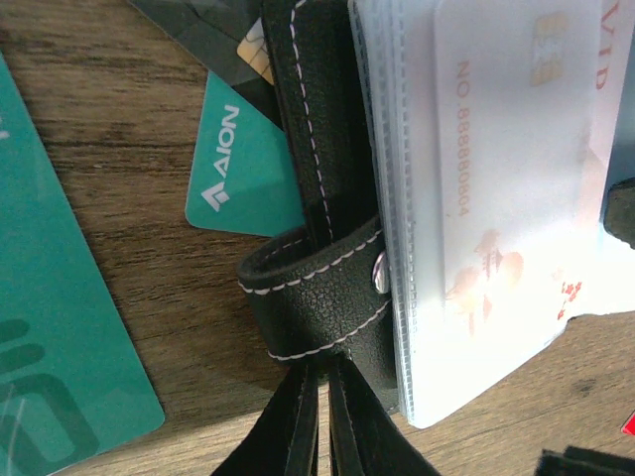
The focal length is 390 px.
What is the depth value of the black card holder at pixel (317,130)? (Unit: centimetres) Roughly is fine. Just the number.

7

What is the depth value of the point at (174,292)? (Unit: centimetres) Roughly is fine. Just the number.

7

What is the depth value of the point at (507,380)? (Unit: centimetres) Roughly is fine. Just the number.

13

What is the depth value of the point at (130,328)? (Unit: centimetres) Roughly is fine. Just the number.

7

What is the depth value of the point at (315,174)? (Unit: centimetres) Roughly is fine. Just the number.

7

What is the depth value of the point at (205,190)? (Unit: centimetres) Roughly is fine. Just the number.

7

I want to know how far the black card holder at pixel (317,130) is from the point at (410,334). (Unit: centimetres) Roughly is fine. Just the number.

4

